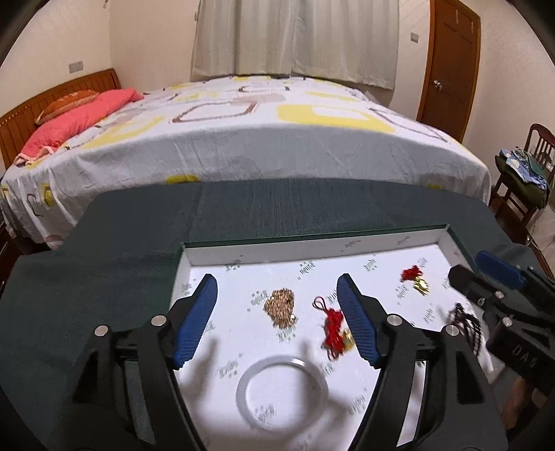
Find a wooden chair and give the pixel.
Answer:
(542, 147)

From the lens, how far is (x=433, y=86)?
4.297ft

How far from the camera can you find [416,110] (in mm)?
1540

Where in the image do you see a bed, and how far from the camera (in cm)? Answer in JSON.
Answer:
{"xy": [260, 139], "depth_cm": 36.6}

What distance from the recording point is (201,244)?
199 mm

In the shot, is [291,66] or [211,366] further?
[291,66]

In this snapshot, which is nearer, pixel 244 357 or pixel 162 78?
pixel 244 357

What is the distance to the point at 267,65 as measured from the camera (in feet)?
4.219

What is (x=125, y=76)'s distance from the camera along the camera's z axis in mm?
1209

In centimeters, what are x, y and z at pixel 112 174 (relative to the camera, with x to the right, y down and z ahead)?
(-38.1, -11.5, 37.6)

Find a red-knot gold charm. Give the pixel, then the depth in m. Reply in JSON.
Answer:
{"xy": [335, 328], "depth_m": 0.158}

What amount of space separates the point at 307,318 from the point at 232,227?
0.534 ft

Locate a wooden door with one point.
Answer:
(451,62)

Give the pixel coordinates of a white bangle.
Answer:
[281,396]

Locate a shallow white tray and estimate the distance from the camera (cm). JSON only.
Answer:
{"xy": [312, 248], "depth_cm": 21.5}

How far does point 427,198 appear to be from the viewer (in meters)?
0.352

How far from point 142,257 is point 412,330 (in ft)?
0.880

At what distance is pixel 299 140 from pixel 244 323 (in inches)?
12.45

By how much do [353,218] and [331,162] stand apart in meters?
0.135

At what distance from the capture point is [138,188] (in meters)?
0.363

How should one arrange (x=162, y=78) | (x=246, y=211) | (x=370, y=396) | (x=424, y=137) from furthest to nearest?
(x=162, y=78) → (x=424, y=137) → (x=246, y=211) → (x=370, y=396)

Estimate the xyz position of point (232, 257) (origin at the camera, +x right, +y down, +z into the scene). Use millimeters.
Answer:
(-46, 34, 211)

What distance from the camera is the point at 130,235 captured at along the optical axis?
251 millimetres
